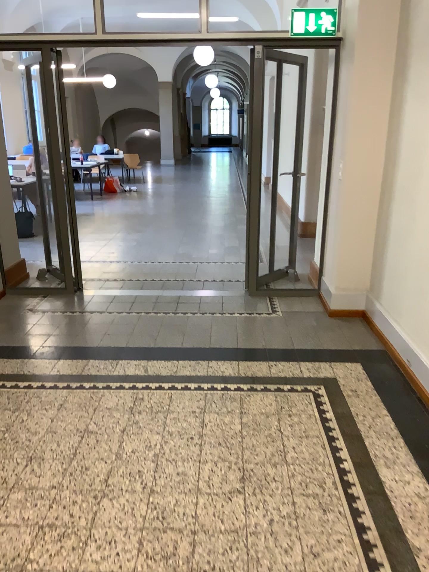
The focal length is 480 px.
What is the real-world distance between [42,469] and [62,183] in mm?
3002

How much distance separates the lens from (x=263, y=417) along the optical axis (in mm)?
2576

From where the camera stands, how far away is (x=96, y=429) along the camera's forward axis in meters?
2.47

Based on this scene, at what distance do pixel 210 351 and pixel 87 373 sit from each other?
33.2 inches

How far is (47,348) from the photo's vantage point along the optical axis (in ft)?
11.0

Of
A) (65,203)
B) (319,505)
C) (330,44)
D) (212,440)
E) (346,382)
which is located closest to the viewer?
(319,505)

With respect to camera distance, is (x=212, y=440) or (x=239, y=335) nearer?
(x=212, y=440)

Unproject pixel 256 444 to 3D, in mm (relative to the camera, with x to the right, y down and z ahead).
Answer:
(215, 819, 2363)

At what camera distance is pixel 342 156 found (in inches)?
146

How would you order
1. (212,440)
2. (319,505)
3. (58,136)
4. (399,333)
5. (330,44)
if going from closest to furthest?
(319,505), (212,440), (399,333), (330,44), (58,136)

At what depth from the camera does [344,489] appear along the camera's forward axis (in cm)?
206

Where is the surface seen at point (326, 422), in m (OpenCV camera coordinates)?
(0.60, 0.76, 2.53)

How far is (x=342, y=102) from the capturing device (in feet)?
12.0

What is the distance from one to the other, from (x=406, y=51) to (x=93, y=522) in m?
3.22

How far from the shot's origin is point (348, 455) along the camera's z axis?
227cm

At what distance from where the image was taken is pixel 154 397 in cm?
277

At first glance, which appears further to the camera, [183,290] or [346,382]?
[183,290]

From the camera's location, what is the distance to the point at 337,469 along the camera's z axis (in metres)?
2.18

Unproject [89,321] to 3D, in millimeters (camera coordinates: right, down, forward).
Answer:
(-994, 337, 3811)

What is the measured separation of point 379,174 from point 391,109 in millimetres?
464

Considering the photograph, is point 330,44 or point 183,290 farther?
point 183,290

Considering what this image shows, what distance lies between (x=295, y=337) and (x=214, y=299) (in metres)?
1.00

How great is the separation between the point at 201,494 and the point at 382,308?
2105mm
